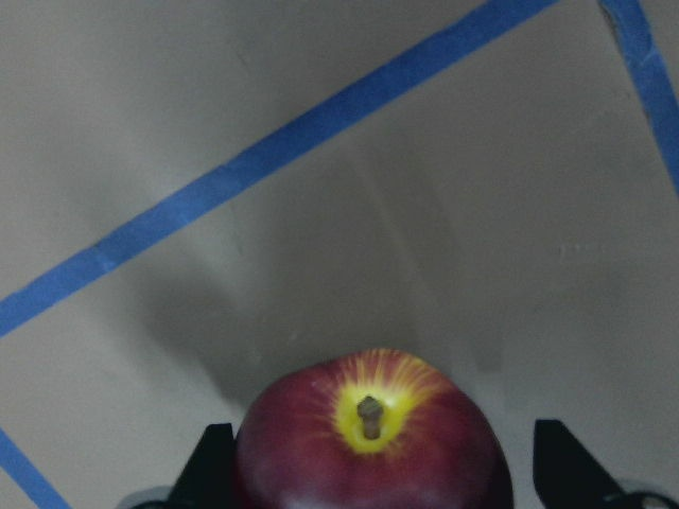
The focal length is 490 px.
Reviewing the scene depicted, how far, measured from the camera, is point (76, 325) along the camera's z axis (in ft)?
0.504

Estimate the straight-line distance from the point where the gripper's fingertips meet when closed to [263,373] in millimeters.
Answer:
43

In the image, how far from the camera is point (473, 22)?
0.447ft

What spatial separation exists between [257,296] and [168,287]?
2.7 cm

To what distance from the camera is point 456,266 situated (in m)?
0.154

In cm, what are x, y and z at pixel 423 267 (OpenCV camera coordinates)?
(2.5, 0.3, 15.3)

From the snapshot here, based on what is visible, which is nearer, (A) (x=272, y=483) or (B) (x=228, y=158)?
(A) (x=272, y=483)

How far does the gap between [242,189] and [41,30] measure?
0.068 m

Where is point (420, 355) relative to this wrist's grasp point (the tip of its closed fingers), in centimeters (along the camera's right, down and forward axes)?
(1.3, -2.5, 0.1)

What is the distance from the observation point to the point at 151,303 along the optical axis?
0.153m

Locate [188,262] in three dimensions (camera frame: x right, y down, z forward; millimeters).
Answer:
(-47, 2, 150)

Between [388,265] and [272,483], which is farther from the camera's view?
[388,265]

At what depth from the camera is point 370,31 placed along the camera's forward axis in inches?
5.35

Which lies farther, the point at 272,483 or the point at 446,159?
the point at 446,159

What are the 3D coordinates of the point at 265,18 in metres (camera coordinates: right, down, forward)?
(-0.021, -0.065, 0.134)

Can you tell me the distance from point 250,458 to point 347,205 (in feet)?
0.245

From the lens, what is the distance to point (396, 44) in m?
0.137

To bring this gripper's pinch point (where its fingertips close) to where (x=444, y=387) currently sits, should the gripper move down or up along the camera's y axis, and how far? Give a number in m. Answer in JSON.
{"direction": "up", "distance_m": 0.022}

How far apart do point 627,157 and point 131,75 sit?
0.479 ft

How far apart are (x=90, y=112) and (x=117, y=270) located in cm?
4.6

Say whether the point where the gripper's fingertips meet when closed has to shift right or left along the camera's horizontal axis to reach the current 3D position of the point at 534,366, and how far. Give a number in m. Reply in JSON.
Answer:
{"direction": "right", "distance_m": 0.051}

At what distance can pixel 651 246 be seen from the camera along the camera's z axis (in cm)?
15.4

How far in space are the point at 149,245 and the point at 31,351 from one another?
0.053 m

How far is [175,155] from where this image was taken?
0.142 m

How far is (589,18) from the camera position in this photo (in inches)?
5.39
